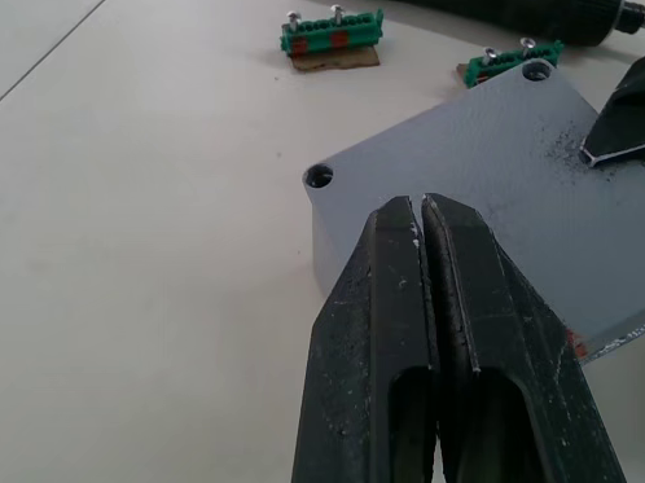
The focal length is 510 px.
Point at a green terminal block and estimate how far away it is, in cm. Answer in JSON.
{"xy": [478, 62], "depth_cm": 22.6}
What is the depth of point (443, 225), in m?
0.078
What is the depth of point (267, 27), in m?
0.245
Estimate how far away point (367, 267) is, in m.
0.072
